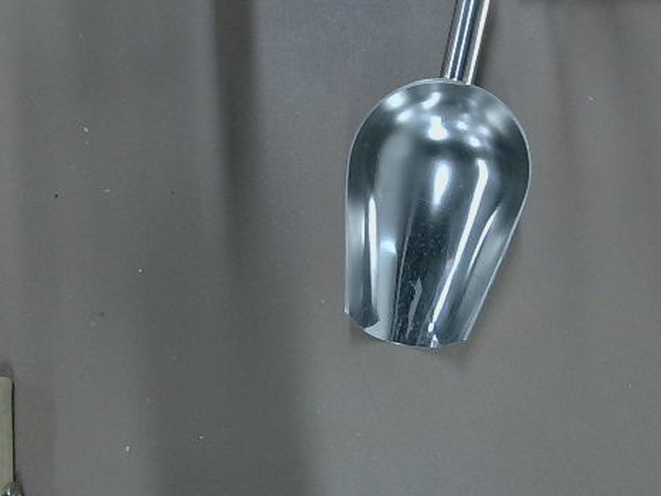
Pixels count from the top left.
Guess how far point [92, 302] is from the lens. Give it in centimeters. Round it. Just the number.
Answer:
39
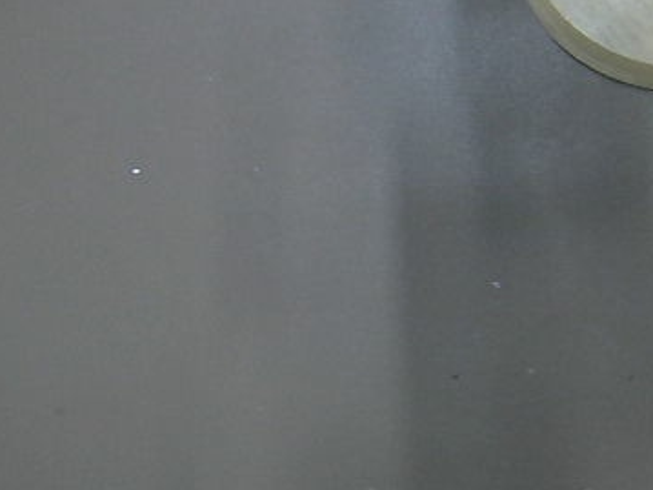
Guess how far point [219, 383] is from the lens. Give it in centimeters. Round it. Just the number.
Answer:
38
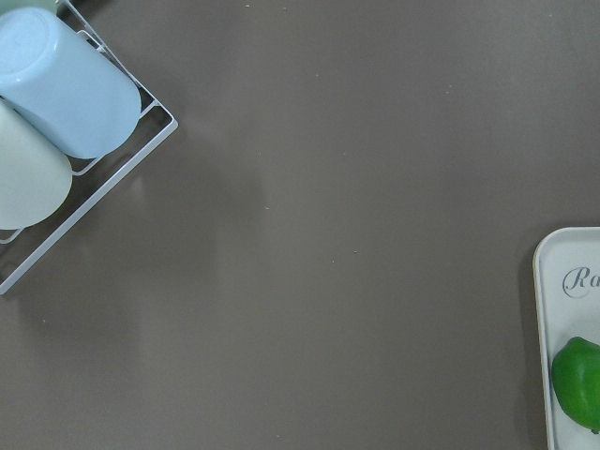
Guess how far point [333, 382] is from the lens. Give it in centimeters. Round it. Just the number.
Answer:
37
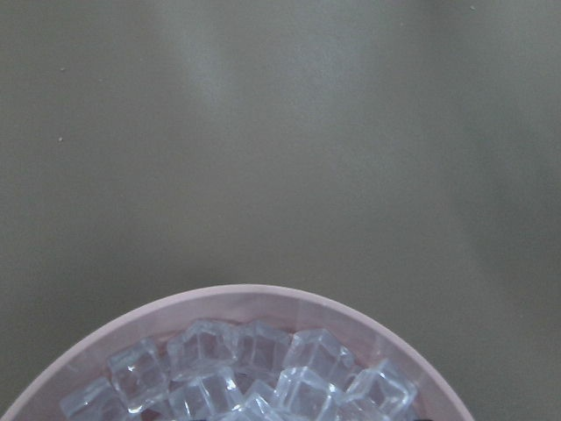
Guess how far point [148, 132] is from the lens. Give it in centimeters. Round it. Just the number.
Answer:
29
